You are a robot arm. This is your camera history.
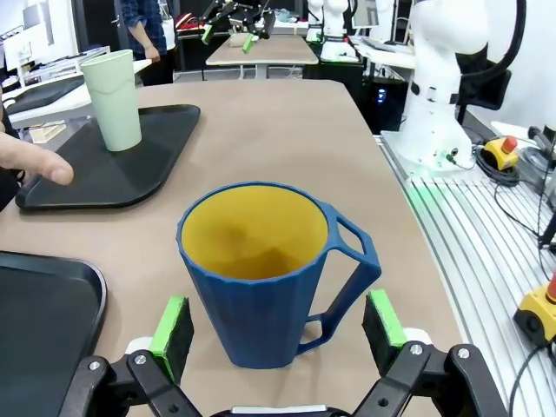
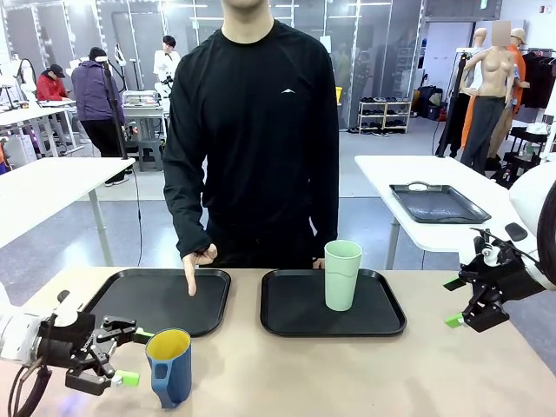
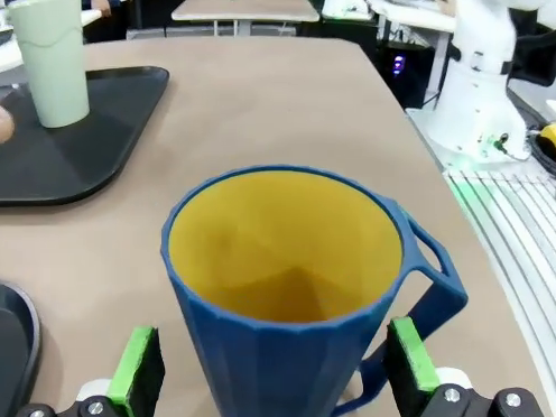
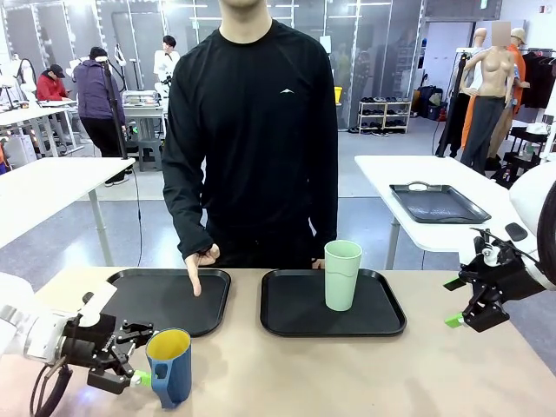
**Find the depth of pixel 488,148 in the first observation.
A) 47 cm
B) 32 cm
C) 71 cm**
C

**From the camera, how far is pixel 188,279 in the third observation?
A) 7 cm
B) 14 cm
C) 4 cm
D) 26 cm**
B

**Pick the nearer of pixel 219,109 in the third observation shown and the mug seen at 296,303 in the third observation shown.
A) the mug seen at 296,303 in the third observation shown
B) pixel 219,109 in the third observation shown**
A

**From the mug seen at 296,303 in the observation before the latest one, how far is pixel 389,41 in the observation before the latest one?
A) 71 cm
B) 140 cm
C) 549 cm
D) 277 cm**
D

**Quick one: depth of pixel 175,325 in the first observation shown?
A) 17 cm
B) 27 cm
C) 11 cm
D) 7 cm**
C

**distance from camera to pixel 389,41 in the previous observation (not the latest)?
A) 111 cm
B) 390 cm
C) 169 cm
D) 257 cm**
D

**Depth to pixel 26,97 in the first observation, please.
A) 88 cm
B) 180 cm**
A

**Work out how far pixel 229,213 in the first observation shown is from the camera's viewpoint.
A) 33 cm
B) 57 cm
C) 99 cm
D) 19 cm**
D

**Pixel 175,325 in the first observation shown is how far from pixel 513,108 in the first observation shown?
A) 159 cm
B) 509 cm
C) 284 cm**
C

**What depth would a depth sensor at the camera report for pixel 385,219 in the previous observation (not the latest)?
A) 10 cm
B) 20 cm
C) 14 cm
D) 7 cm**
C

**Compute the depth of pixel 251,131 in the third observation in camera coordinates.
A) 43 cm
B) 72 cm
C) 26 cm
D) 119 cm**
A

